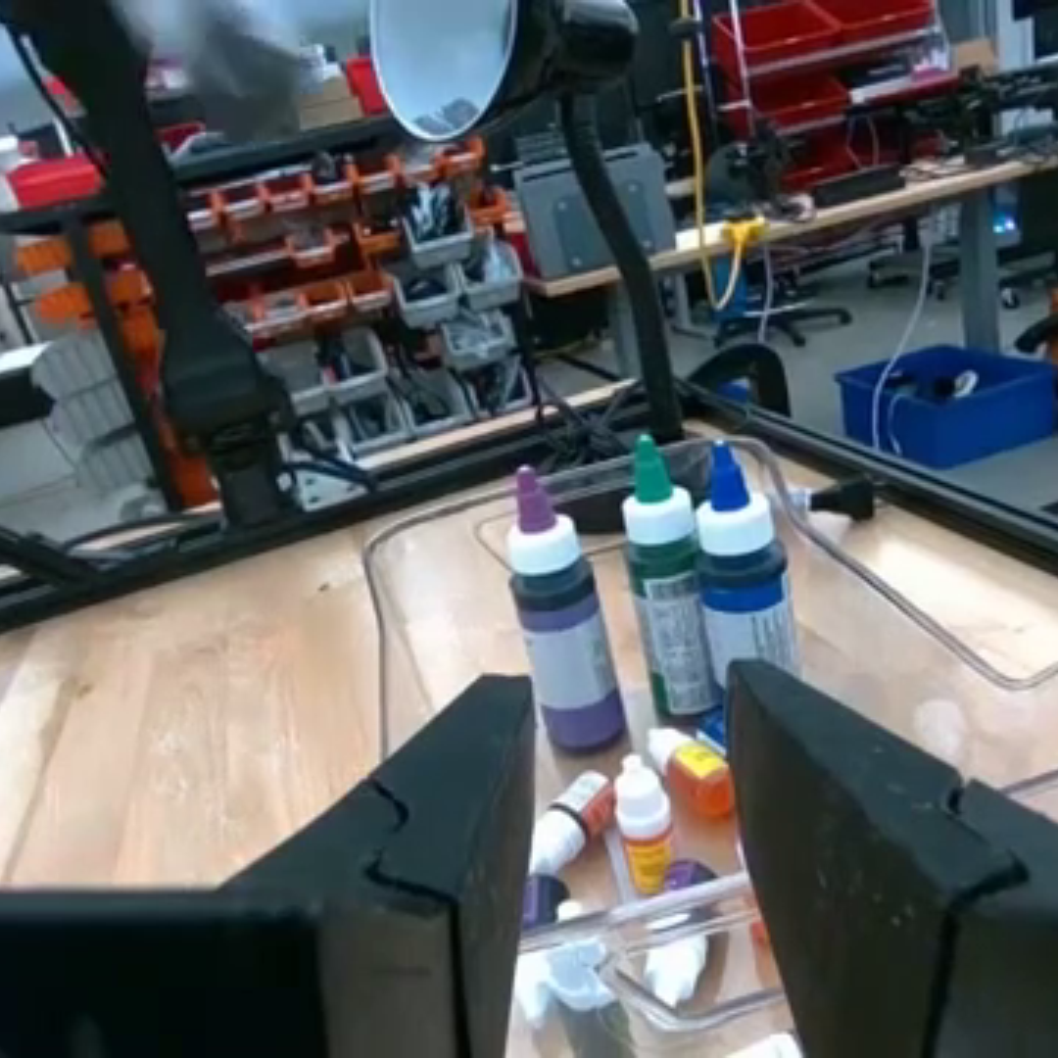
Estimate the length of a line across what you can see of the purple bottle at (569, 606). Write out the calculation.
Actual span ~ 3.1 cm
Opposite edges: (521, 617), (598, 600)
Apparent span = sqrt((598 - 521)**2 + (617 - 600)**2) = 79 px
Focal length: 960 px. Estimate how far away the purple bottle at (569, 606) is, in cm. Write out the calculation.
Depth = focal length * actual span / apparent span = 960 * 3.1 / 79 = 37.7 cm
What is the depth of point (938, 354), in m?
2.759
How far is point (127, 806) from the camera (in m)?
0.447
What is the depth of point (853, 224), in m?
2.508
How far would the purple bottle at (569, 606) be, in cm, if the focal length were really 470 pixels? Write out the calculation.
Depth = focal length * actual span / apparent span = 470 * 3.1 / 79 = 18.4 cm
